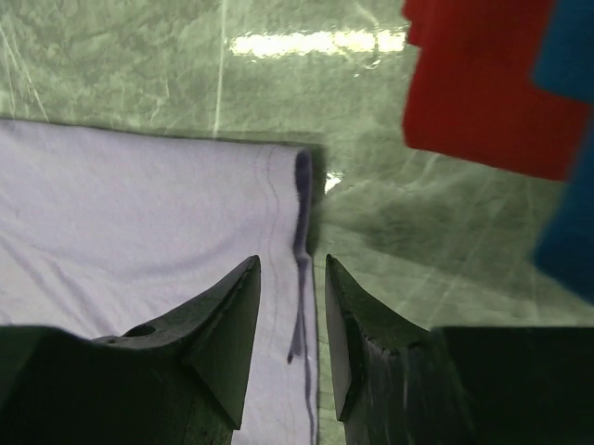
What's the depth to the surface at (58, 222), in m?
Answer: The depth is 0.288 m.
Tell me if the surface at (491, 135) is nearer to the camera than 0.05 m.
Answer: nope
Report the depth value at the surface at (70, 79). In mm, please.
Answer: Approximately 208 mm.
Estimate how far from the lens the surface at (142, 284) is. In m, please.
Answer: 0.265 m or so.
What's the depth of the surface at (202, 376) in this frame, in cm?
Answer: About 7.2 cm from the camera.
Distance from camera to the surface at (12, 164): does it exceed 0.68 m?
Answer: nope
